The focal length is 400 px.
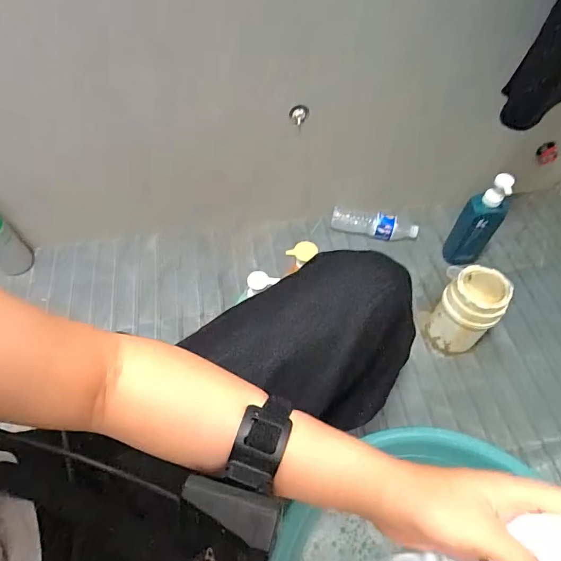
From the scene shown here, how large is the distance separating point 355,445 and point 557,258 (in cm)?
95.8

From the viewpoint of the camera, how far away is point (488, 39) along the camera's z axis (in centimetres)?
54.1

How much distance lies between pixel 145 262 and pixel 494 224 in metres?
0.803

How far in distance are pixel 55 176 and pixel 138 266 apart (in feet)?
0.929

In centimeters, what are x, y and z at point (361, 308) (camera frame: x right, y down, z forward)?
(8.0, 2.8, 39.8)

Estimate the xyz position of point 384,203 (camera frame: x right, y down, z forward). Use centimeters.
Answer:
(25.1, -18.5, 96.8)

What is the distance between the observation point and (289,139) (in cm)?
71.2

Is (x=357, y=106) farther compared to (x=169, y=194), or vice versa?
(x=169, y=194)

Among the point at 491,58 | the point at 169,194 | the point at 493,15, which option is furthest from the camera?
the point at 169,194

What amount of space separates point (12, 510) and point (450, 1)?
61.7 centimetres

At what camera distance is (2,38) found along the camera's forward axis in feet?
1.745

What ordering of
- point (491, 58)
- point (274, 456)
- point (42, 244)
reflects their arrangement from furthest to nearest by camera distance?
point (42, 244) > point (491, 58) > point (274, 456)

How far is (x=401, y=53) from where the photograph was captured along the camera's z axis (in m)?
0.512

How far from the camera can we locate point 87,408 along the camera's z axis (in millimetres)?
272

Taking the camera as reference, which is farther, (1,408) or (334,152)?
(334,152)

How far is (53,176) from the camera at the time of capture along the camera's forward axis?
76.6 cm

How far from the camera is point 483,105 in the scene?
68.7 cm

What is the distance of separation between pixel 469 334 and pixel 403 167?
363 millimetres

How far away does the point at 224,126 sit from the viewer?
25.38 inches

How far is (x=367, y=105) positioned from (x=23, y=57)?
1.632ft

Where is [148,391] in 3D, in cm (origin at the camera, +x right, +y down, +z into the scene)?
(-9.4, 7.9, 28.4)

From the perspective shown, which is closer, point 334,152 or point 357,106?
point 357,106

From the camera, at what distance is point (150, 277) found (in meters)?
1.000
